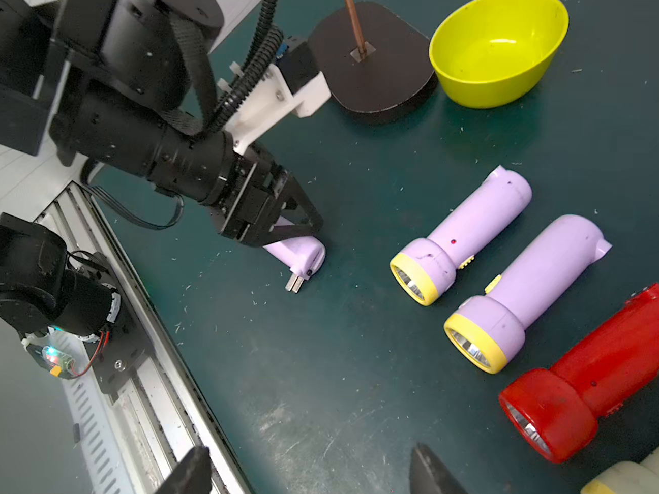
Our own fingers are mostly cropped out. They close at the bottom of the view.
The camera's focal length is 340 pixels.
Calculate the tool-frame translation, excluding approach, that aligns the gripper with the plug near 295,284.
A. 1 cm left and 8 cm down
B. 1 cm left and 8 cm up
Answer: A
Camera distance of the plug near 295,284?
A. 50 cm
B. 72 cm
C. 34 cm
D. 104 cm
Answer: C
